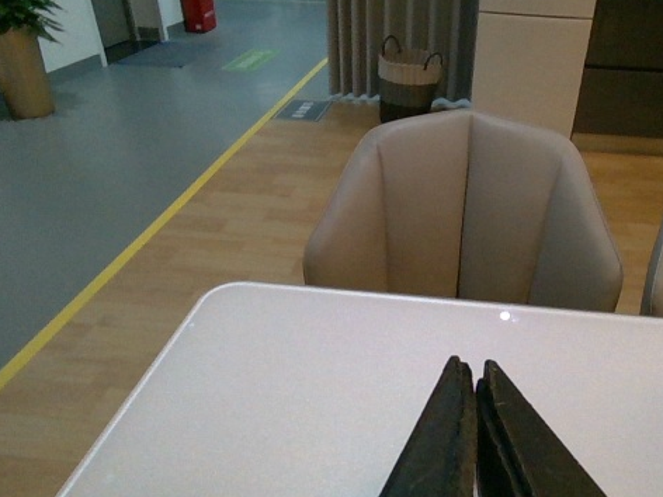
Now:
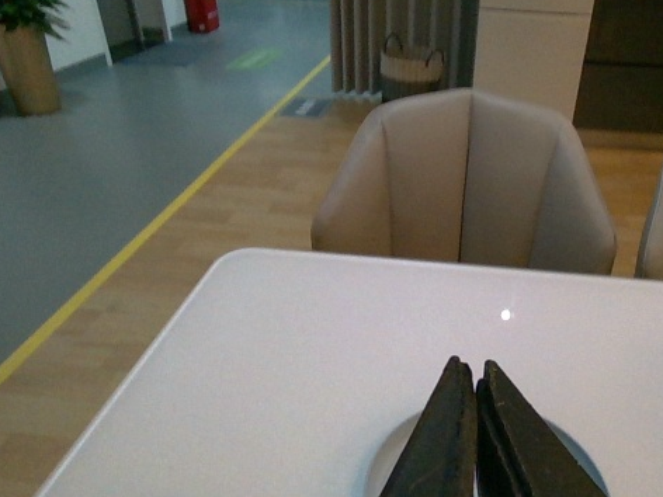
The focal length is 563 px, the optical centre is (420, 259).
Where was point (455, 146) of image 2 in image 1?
[454, 171]
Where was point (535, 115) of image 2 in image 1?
[538, 139]
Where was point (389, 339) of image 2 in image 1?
[384, 385]
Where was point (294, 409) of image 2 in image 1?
[281, 469]
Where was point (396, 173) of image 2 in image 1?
[392, 199]
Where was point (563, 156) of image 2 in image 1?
[567, 182]
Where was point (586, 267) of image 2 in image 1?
[590, 299]
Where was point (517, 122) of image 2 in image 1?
[518, 147]
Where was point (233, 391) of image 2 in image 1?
[218, 447]
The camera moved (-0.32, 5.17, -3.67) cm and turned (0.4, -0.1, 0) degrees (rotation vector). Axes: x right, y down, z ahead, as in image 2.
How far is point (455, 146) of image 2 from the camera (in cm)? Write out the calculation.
In image 1: (454, 171)
Lens distortion: small
With the camera's turn undone = (454, 171) rotated by (-0.4, 0.1, 0) degrees = (455, 175)
Parallax in y = 175 - 146 = 29 px
Pixels from centre = 175 - 259 = -84 px
Depth = (focal length * move down - pixels from centre * move ahead) / parallax = (563 * 5.17 - (-84) * (-3.67)) / 29 = (2910.71 - 308.28) / 29 = 2602.43 / 29 = 89.7 cm
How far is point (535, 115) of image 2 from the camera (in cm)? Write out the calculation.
In image 1: (538, 139)
Lens distortion: small
With the camera's turn undone = (538, 139) rotated by (-0.4, 0.1, 0) degrees = (539, 143)
Parallax in y = 143 - 115 = 28 px
Pixels from centre = 143 - 259 = -116 px
Depth = (focal length * move down - pixels from centre * move ahead) / parallax = (563 * 5.17 - (-116) * (-3.67)) / 28 = (2910.71 - 425.72) / 28 = 2484.99 / 28 = 88.7 cm
